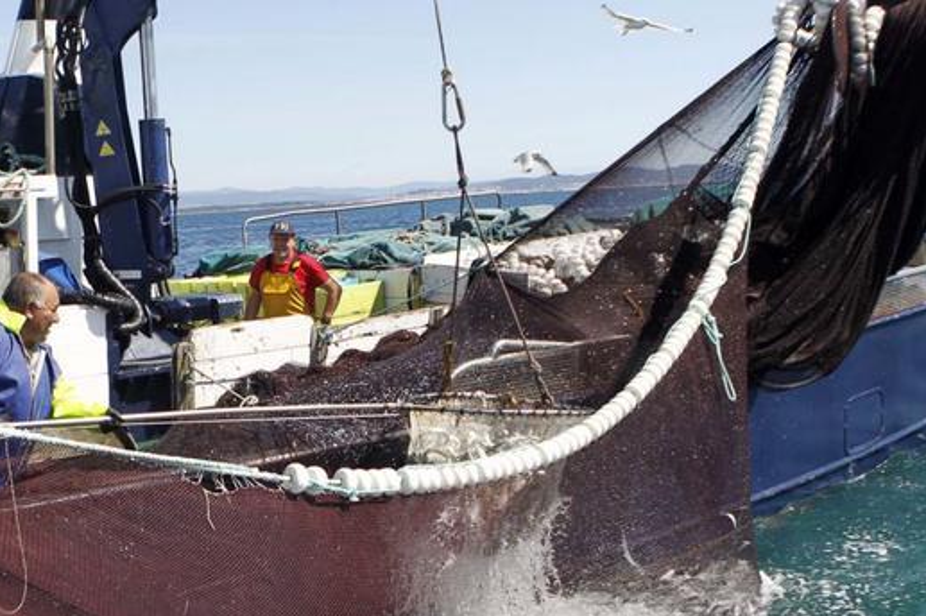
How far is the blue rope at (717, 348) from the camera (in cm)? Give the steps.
Edges: (704, 312), (737, 400)
Physical size: about 40.1 cm
Apparent size = sqrt((737 - 704)^2 + (400 - 312)^2) = 94 px
Focal length: about 1460 px
Depth = focal length * physical size / apparent size = 1460 * 40.1 / 94 = 622.8 cm
